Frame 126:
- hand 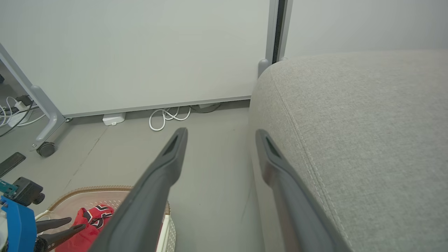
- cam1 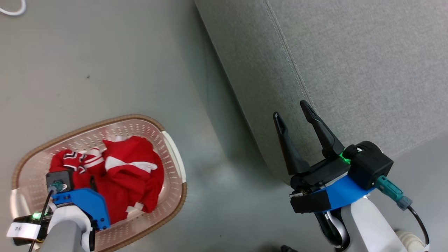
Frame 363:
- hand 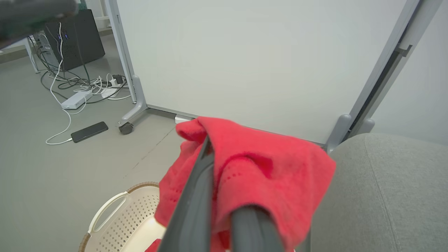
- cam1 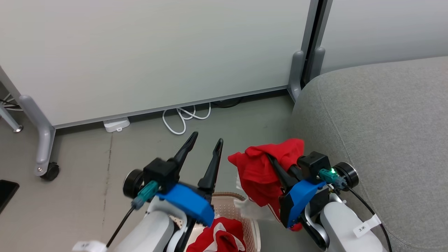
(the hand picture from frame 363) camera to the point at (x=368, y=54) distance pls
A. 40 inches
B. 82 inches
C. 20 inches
C
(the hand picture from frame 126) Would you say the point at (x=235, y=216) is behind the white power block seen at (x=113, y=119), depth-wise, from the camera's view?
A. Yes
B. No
B
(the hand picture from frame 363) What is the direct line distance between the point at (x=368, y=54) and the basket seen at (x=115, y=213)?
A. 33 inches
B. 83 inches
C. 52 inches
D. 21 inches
A
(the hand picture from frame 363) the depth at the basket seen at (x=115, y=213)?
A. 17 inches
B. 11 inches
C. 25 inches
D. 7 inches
A
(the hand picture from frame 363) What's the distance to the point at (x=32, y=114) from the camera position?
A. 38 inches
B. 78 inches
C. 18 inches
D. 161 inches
A
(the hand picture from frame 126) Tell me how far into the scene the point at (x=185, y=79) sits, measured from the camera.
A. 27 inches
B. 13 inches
A
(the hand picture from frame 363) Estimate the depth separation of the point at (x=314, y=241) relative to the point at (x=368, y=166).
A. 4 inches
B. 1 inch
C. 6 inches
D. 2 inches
D
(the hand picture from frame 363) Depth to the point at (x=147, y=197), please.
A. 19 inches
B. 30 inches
A
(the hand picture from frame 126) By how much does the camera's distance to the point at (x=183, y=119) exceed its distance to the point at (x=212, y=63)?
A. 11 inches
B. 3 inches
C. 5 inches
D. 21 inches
C
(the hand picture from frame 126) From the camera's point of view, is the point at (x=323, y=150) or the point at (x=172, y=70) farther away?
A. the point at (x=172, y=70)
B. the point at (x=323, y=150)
A
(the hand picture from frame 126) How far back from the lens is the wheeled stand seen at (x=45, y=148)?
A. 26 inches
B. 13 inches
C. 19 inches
A
